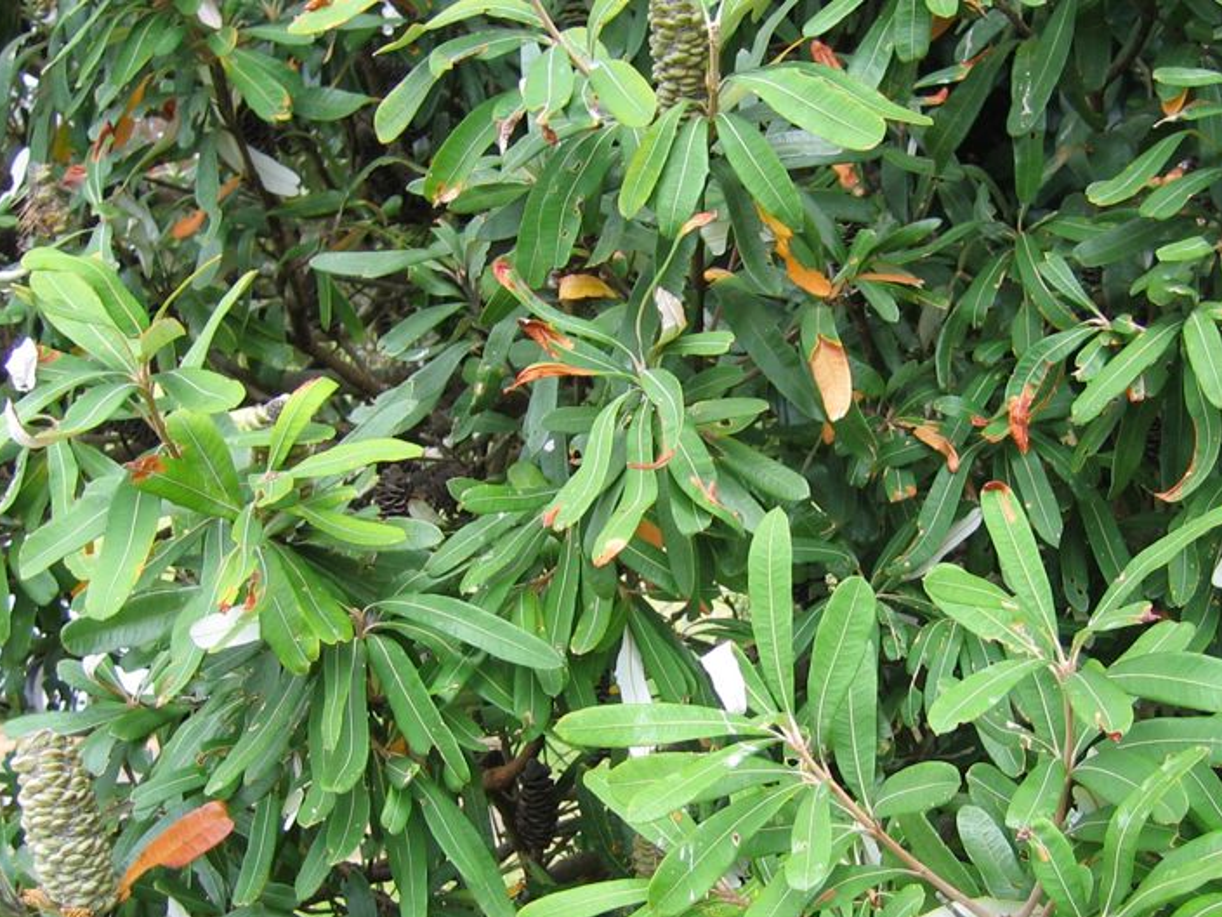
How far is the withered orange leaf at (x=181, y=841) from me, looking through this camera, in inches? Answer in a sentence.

The withered orange leaf at (x=181, y=841) is at a depth of 38.1in.

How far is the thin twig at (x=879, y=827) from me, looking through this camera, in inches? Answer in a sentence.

The thin twig at (x=879, y=827) is at a depth of 31.2in.

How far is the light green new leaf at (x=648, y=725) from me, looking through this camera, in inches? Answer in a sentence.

The light green new leaf at (x=648, y=725) is at a depth of 29.8in.

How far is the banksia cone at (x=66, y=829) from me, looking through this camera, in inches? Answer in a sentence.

The banksia cone at (x=66, y=829) is at a depth of 38.1in.

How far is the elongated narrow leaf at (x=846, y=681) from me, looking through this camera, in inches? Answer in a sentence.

The elongated narrow leaf at (x=846, y=681) is at a depth of 30.7in.

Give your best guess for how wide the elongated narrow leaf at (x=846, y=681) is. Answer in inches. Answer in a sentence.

The breadth of the elongated narrow leaf at (x=846, y=681) is about 1.1in.

